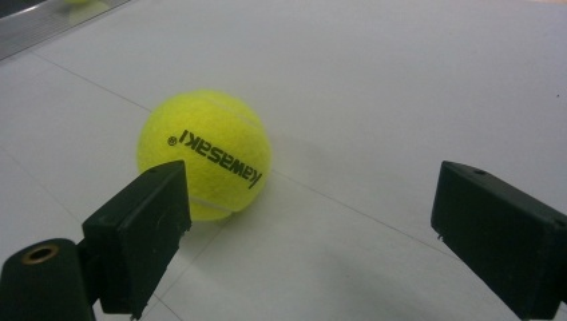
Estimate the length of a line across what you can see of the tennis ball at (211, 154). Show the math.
Real size ≈ 6.2 cm
Edges: (158, 107), (256, 194)
Size in pixels = √((256 - 158)² + (194 - 107)²) = 131 px
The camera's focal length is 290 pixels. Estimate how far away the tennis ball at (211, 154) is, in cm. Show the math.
Distance from the camera = focal length × real size / size in pixels = 290 × 6.2 / 131 = 13.7 cm
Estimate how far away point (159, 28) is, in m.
0.353
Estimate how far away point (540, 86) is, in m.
0.207
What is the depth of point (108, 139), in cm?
22.6
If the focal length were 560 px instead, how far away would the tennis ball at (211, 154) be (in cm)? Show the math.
Distance from the camera = focal length × real size / size in pixels = 560 × 6.2 / 131 = 26.5 cm
